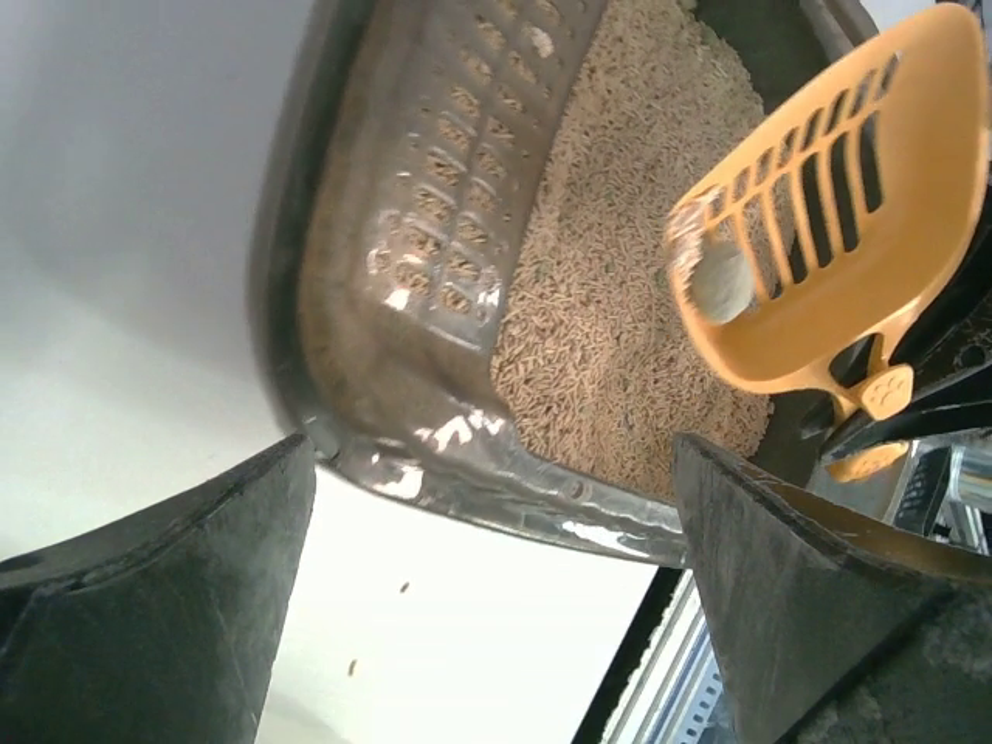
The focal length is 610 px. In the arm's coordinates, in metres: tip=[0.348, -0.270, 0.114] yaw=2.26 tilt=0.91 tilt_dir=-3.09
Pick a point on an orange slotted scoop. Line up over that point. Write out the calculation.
Orange slotted scoop: pixel (907, 93)
Spot straight below the gripper: (449, 431)
Gap right in the picture ≈ 0.120 m
Gap up in the picture ≈ 0.093 m
Picture right, in the arm's axes = (cos(yaw), sin(yaw)) = (cos(2.26), sin(2.26)) = (-0.636, 0.772)
Picture up, in the arm's axes = (-sin(yaw), cos(yaw)) = (-0.772, -0.636)
Move = gap right * picture right + gap up * picture up = 0.120 * (-0.636, 0.772) + 0.093 * (-0.772, -0.636) = (-0.148, 0.033) m
Goal = tip + move = (0.348, -0.270) + (-0.148, 0.033) = (0.200, -0.237) m
Length of the move = sqrt((-0.148)^2 + 0.033^2) = 0.152 m
Lined up to begin with (within 0.02 m)? 0.152 >= 0.02, so no
